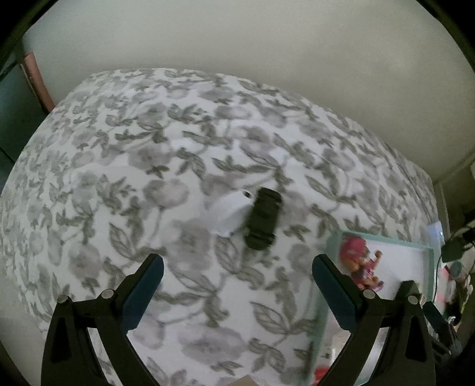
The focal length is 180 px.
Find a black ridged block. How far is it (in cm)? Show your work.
Position in the image: (264, 222)
Endpoints: (255, 249), (268, 188)
Apparent span = √((268 - 255)² + (249 - 188)²) = 62 px
Actual span ≈ 7.4 cm
Depth = focal length × actual span / apparent span = 180 × 7.4 / 62 = 21.5 cm
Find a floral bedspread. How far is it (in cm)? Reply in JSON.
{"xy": [118, 154], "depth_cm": 24.7}
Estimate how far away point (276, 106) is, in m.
0.32
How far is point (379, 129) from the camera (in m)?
0.35
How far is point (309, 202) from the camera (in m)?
0.24
